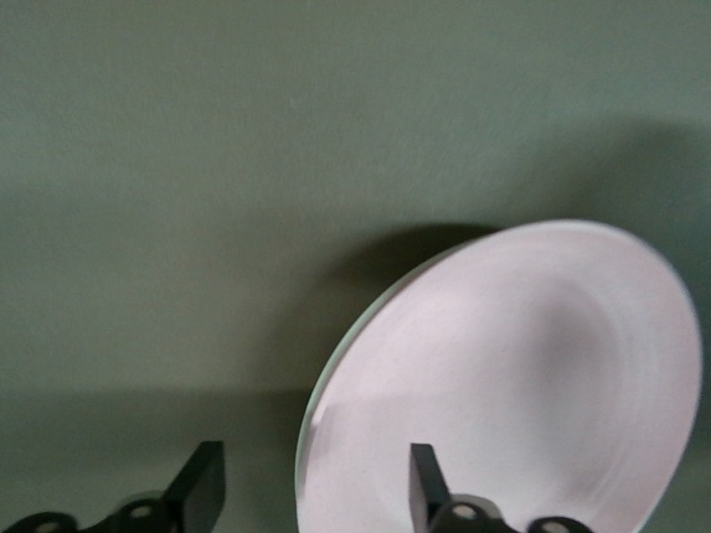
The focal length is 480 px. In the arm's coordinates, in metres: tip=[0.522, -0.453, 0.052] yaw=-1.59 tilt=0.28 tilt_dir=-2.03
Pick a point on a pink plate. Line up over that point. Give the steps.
Pink plate: pixel (535, 353)
Where the gripper would land: (306, 460)
Error right in the picture ≈ 0.109 m
Error up in the picture ≈ 0.026 m
Picture right, in the arm's axes = (cos(yaw), sin(yaw)) = (cos(-1.59), sin(-1.59)) = (-0.019, -1.000)
Picture up, in the arm's axes = (-sin(yaw), cos(yaw)) = (1.000, -0.019)
Move = error right × picture right + error up × picture up = 0.109 × (-0.019, -1.000) + 0.026 × (1.000, -0.019) = (0.024, -0.109) m
Goal = tip + move = (0.522, -0.453) + (0.024, -0.109) = (0.546, -0.562) m
Distance to move = √(0.024² + (-0.109)²) = 0.112 m
Lined up before the move (within 0.02 m)? 0.112 ≥ 0.02, so no
